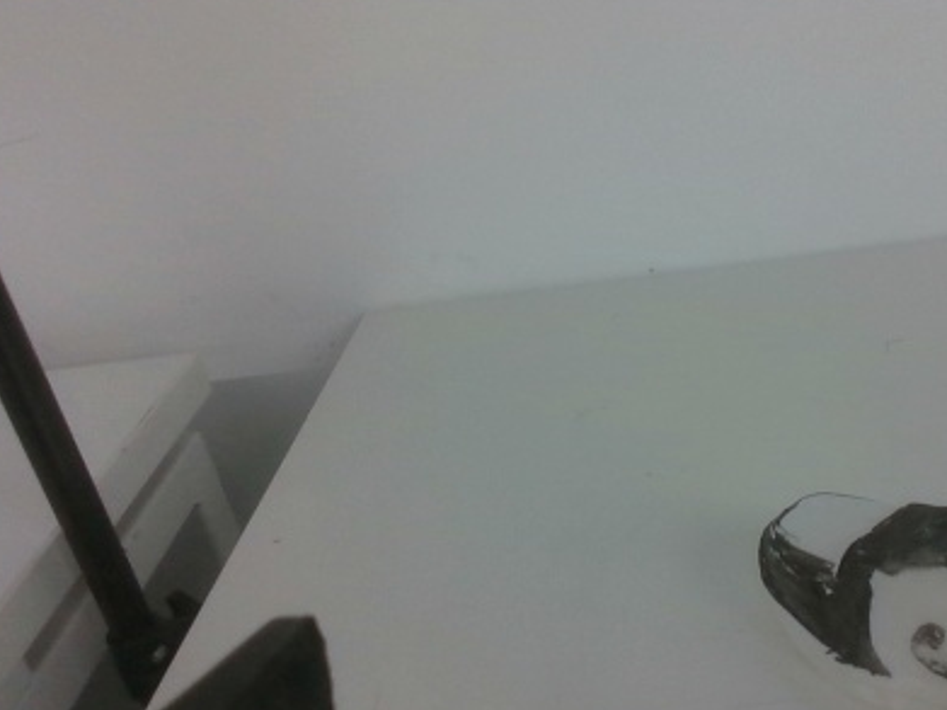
Would you say the thin black pole at (x=15, y=379) is left or right of the gripper?
Compared with the jaws, the thin black pole at (x=15, y=379) is off to the left.

Report the distance the thin black pole at (x=15, y=379) lies ahead of the fingertips along the gripper's heading. A rough figure will do.
The gripper's remaining advance to be level with the thin black pole at (x=15, y=379) is 12 inches.

